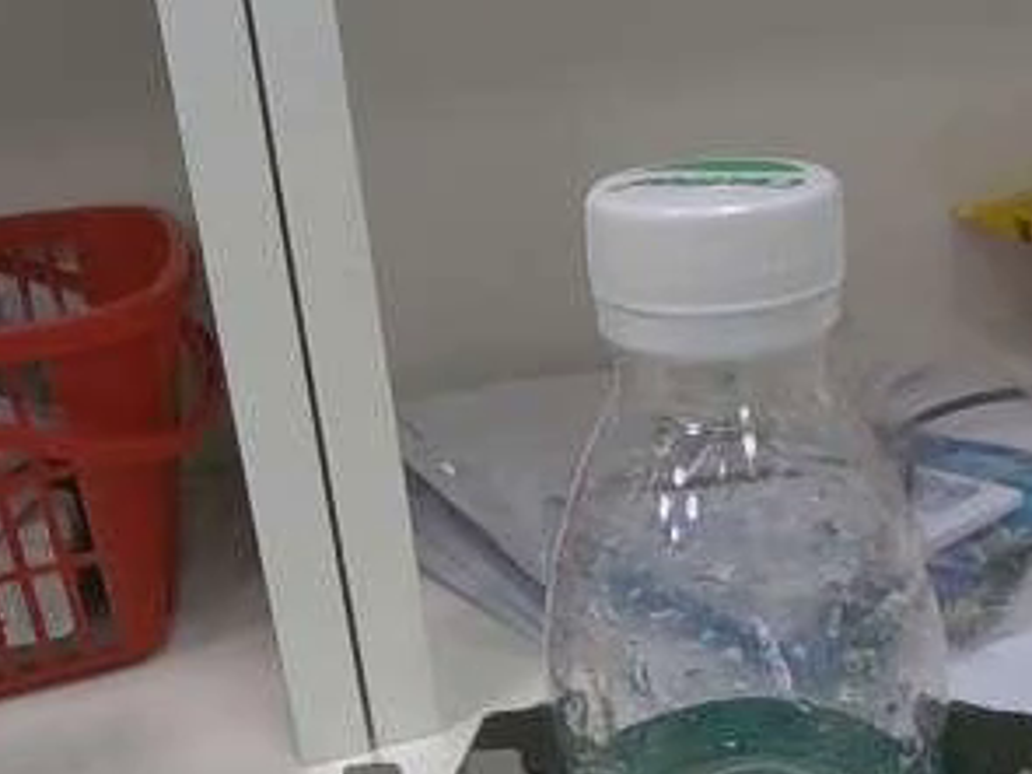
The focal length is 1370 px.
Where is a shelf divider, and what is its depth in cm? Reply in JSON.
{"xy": [271, 169], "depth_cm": 30.5}
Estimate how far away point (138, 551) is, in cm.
39.3
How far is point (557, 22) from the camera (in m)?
0.546
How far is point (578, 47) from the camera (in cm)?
55.2
